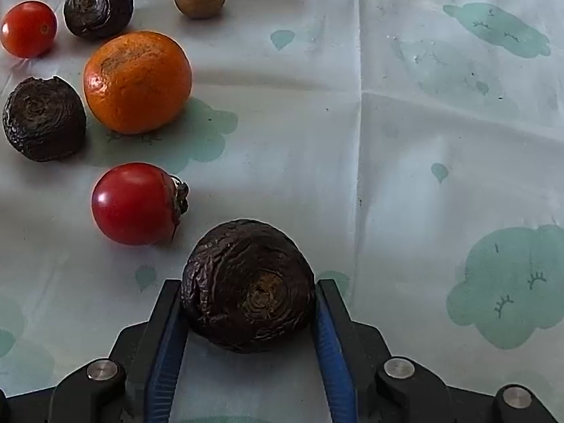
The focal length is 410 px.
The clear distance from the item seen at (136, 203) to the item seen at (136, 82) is 0.8 in.
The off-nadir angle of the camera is 25°.
